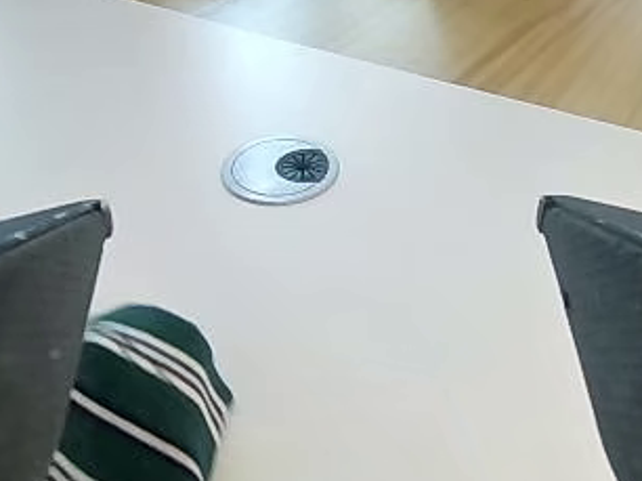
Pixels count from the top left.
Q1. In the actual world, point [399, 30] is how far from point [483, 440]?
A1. around 35.0cm

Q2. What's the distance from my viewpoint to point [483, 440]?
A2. around 21.0cm

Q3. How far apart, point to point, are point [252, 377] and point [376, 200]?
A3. around 11.7cm

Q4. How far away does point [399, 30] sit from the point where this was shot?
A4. around 47.9cm

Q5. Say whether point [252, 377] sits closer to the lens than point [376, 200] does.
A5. yes

